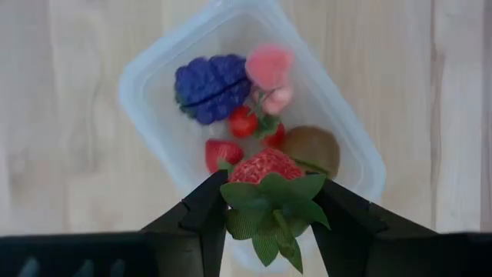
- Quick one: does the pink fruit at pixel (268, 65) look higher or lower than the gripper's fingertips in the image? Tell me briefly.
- In the image, the pink fruit at pixel (268, 65) appears higher than the gripper's fingertips.
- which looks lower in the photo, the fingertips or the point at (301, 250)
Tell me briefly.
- In the photo, the point at (301, 250) appears lower than the fingertips.
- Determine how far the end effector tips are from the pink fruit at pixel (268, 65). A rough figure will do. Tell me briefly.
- Measured at the fingertips, my distance to the pink fruit at pixel (268, 65) is 9 cm.
